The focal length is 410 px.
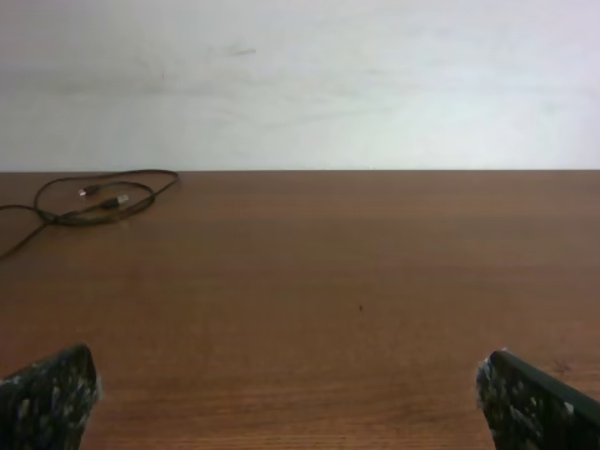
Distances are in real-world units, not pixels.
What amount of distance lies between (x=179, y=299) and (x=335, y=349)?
14.9cm

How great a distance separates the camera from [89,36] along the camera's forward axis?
0.530 m

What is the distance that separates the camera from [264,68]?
558 millimetres

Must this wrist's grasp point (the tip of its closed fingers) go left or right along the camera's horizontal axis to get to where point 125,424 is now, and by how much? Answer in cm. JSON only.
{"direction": "left", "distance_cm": 11.3}

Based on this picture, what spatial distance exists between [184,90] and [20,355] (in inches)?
15.42

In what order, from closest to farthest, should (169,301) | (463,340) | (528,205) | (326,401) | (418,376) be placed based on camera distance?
(326,401) < (418,376) < (463,340) < (169,301) < (528,205)

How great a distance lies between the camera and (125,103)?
1.882 ft

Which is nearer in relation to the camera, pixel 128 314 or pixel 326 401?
pixel 326 401

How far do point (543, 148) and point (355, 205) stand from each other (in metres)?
0.335

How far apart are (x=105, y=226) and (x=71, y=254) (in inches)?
2.39

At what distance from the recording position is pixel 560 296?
382mm

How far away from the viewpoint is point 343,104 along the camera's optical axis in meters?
0.586

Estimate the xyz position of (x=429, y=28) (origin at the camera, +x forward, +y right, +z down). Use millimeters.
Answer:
(539, 172, -262)

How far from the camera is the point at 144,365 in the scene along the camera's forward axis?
30.4 cm

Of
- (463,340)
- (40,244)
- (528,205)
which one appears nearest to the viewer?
(463,340)

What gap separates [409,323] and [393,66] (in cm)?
37.3

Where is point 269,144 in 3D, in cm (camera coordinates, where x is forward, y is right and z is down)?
(61.2, -4.6, -12.1)

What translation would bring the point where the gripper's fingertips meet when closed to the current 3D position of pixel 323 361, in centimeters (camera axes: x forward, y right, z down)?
(21.6, 1.9, 7.1)

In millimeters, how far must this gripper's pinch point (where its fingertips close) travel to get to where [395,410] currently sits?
214

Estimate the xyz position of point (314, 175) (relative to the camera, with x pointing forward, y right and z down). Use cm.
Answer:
(61.5, 2.2, -7.4)

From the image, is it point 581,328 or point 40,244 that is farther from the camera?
point 40,244

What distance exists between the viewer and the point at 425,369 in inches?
12.08

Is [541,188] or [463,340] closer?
[463,340]

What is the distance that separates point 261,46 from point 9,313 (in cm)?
42.3

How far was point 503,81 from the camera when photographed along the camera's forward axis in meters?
0.578

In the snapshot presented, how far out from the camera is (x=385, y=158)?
629 mm

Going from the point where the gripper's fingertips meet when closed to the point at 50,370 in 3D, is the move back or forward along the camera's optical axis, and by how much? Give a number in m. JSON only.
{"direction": "back", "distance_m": 0.018}
